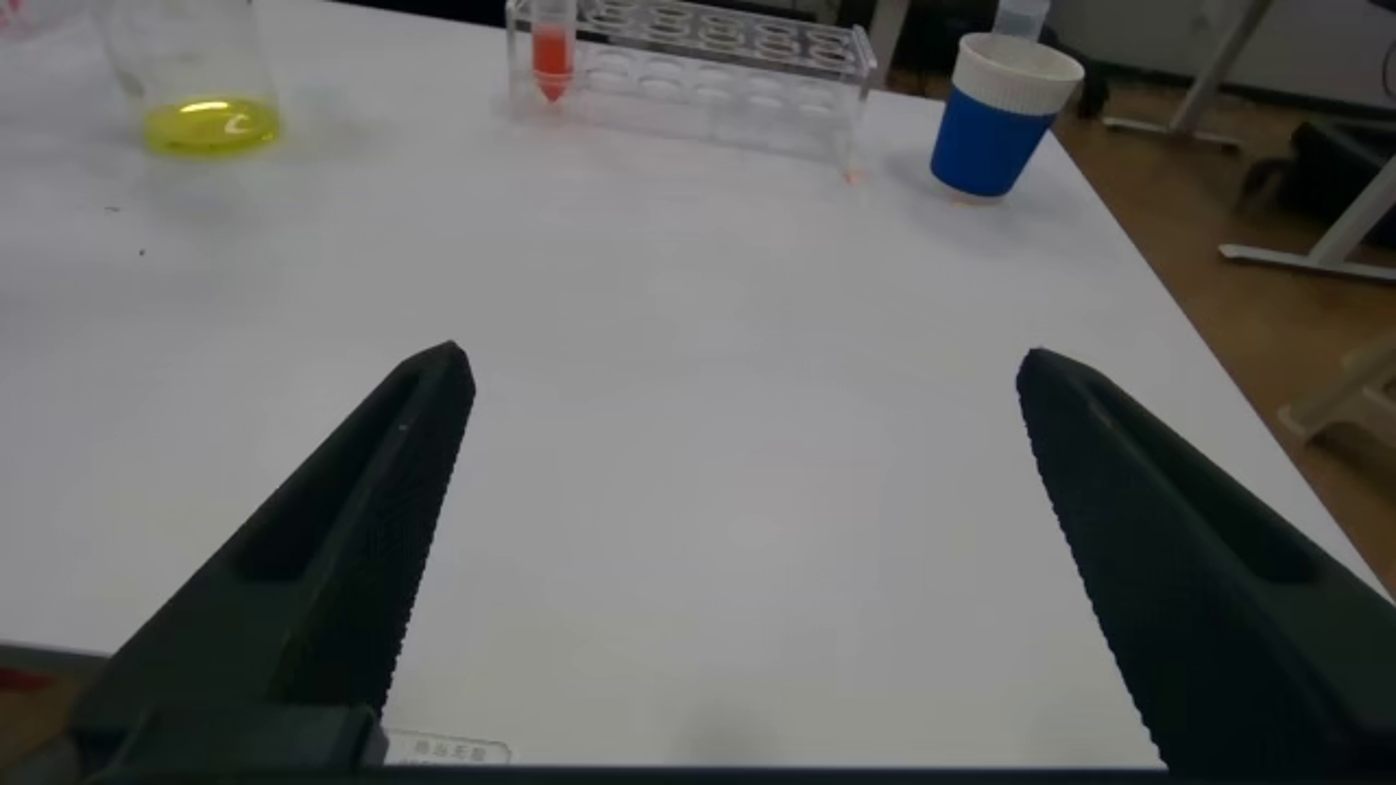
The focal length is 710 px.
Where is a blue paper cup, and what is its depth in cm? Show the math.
Pixel: (1015, 79)
Endpoints: (946, 105), (1046, 129)
Span in the image = sqrt((1046 - 946)^2 + (129 - 105)^2) = 103 px
True span: about 6.5 cm
Distance = focal length * true span / span in the image = 710 * 6.5 / 103 = 44.8 cm
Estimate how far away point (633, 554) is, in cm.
26.0
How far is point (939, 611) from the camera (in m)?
0.26
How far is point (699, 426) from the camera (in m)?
0.31
